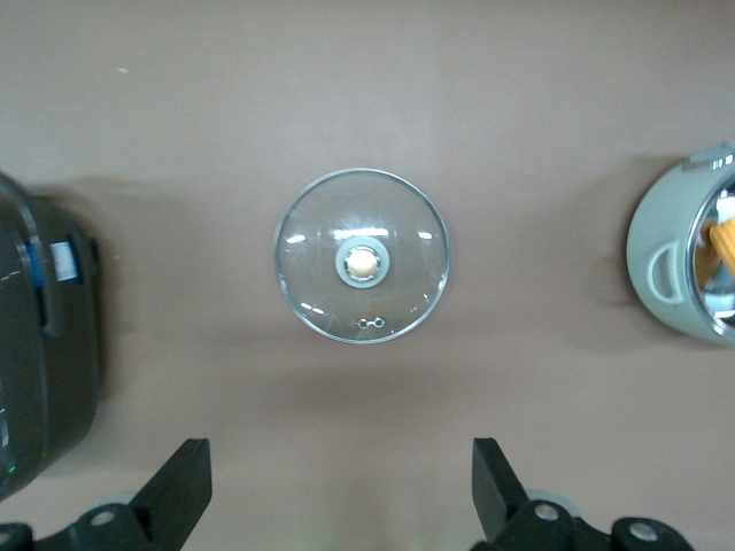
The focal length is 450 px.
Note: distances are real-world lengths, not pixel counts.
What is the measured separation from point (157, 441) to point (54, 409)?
0.180m

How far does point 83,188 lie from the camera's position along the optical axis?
59.2cm

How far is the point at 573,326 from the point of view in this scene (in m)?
0.632

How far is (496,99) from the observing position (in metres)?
0.587

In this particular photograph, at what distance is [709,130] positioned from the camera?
1.961 ft

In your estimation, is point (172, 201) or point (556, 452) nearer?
point (172, 201)

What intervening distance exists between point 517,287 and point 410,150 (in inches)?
9.44

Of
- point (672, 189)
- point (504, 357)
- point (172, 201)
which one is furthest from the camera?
point (504, 357)

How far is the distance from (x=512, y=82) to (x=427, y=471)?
560mm

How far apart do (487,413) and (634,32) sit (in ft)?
1.813

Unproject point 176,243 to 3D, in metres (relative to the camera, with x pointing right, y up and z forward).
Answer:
(-0.266, 0.050, 0.605)

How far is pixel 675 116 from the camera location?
1.950 ft

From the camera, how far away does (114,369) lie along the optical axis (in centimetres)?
62.8

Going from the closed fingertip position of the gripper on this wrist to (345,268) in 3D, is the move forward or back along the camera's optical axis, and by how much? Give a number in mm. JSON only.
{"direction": "forward", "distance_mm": 409}

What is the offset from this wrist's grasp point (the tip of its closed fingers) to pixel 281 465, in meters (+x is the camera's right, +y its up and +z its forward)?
(-0.121, -0.210, 0.489)

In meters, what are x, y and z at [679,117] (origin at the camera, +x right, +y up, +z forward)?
(0.416, 0.220, 0.595)

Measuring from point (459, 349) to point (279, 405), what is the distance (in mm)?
271

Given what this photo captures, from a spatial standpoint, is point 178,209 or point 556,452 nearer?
point 178,209

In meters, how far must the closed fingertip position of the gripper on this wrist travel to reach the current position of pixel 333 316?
0.461

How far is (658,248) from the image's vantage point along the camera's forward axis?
51.7 centimetres

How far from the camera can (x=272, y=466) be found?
2.142 feet

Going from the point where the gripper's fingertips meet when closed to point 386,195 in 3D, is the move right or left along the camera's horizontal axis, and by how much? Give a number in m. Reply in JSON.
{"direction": "right", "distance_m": 0.031}

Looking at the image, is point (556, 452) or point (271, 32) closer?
point (271, 32)

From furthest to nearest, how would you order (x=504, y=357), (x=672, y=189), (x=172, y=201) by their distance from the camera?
(x=504, y=357) → (x=172, y=201) → (x=672, y=189)

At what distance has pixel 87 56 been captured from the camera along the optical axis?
0.570 meters

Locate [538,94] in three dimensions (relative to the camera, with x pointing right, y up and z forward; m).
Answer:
(0.221, 0.247, 0.587)

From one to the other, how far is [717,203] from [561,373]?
0.290 metres
